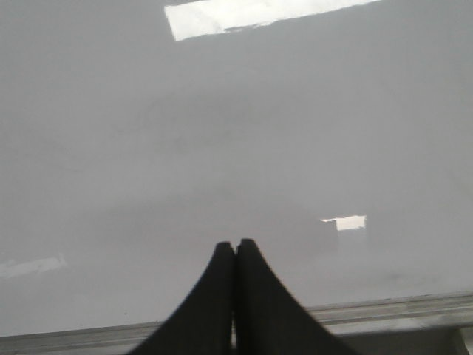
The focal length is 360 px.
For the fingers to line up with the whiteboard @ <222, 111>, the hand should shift 0.4 inches to the left.
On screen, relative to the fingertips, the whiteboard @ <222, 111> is higher.
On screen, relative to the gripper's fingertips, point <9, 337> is lower.
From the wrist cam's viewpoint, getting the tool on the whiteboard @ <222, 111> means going up.
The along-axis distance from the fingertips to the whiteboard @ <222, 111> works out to 5.5 inches.
